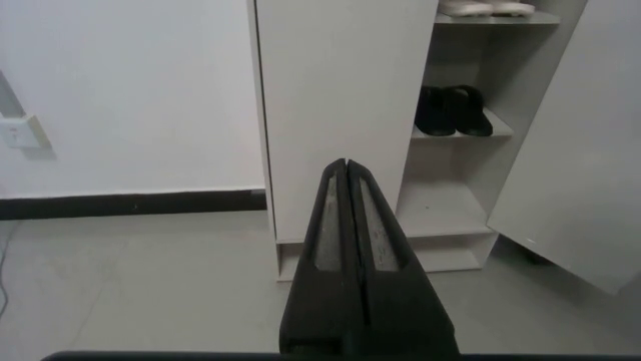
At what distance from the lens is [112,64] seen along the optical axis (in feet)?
2.043

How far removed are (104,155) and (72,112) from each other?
0.345ft

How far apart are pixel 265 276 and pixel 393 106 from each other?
1.452ft

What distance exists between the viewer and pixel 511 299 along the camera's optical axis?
69.0 centimetres

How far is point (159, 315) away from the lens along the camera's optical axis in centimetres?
63.8

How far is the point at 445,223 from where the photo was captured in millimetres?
678

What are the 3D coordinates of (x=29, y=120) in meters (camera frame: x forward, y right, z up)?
(0.657, -0.579, 0.127)

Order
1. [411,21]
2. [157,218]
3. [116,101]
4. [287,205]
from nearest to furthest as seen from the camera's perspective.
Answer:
[411,21]
[287,205]
[116,101]
[157,218]

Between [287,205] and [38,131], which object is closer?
[287,205]

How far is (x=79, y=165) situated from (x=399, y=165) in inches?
27.42

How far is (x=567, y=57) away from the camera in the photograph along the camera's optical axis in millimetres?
460

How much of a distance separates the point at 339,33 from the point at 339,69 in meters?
0.043

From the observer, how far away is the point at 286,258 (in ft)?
2.311

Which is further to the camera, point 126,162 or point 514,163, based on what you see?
point 126,162

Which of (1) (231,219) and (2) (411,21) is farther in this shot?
(1) (231,219)

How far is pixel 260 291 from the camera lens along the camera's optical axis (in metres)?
0.678

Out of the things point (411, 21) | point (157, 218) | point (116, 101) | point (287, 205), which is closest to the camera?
point (411, 21)

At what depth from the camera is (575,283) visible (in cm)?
72.5

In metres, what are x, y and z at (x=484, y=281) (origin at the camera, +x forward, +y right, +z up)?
(0.719, 0.358, -0.211)

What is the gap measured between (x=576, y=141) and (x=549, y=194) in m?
0.099

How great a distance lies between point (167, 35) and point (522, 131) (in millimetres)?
655

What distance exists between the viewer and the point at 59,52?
1.976 feet

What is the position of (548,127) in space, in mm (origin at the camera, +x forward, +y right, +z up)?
(512, 355, 88)
